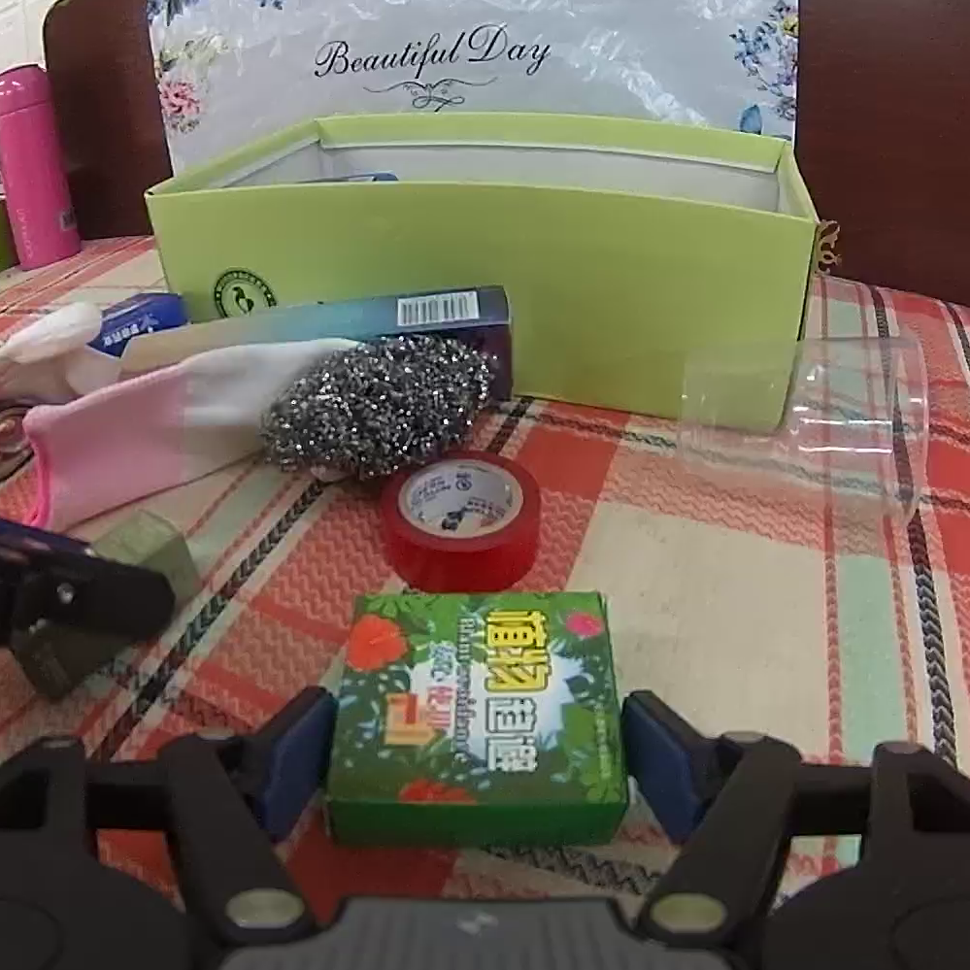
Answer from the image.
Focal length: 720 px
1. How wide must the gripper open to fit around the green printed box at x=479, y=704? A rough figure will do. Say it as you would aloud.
Five centimetres
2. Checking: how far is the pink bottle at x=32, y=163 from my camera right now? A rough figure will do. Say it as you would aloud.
Forty-nine centimetres
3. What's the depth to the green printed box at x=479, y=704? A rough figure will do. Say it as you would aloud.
Thirteen centimetres
